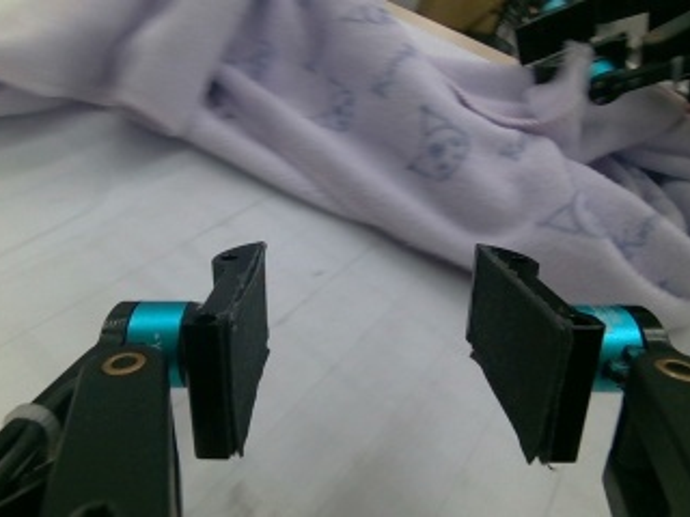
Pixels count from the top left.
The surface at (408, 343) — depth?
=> 163 mm.
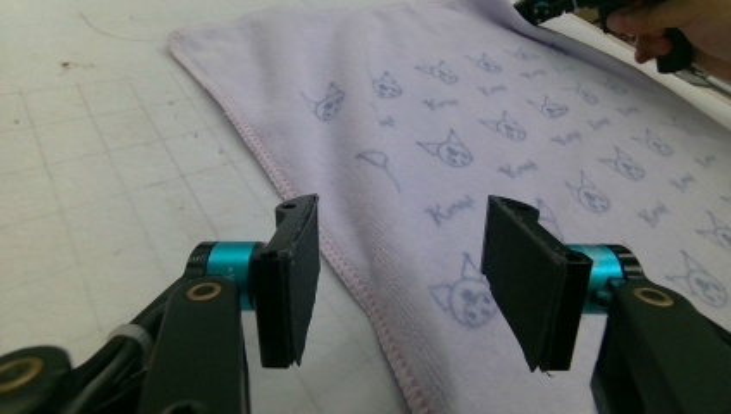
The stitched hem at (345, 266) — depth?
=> 136 mm.
